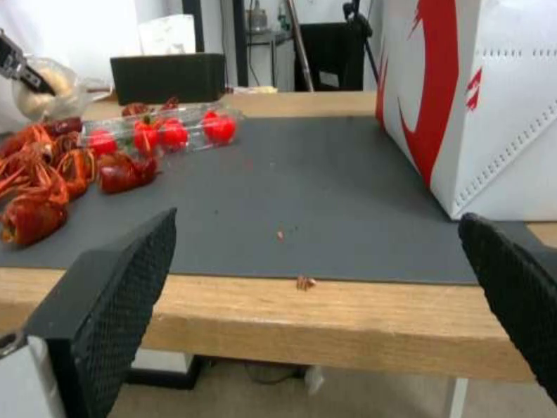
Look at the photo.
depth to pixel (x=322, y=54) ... 242.3 cm
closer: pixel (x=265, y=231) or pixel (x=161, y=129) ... Pixel (x=265, y=231)
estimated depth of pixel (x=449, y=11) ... 25.0 cm
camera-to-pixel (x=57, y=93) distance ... 53.9 cm
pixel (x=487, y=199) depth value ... 25.7 cm
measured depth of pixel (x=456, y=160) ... 25.4 cm
